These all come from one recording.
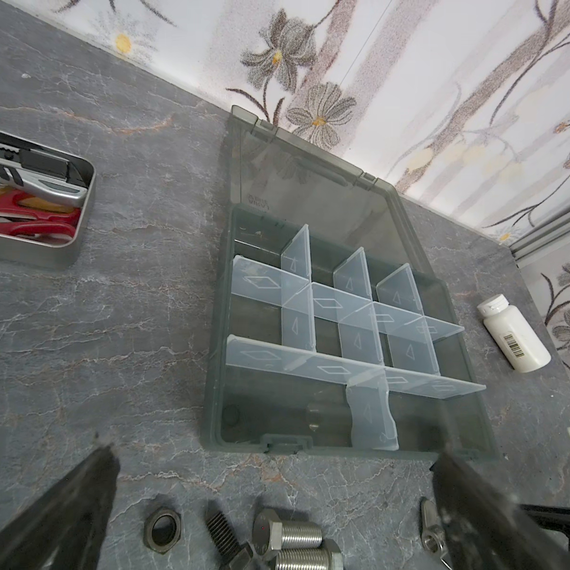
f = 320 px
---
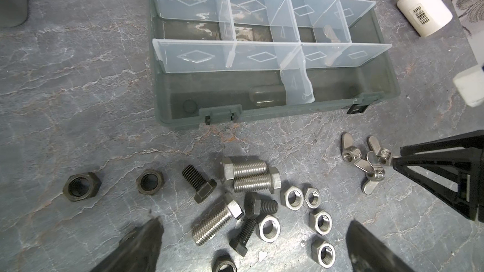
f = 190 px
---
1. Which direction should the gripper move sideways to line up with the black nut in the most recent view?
Left.
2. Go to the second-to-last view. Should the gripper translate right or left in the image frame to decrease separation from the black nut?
Left.
